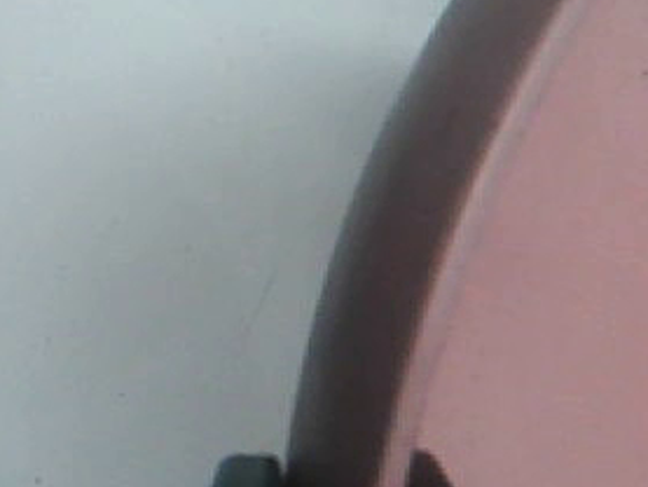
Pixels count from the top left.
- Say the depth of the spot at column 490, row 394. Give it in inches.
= 5.4
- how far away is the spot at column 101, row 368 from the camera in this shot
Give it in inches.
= 10.1
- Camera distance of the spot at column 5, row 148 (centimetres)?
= 24.0
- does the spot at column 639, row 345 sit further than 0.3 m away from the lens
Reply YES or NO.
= NO
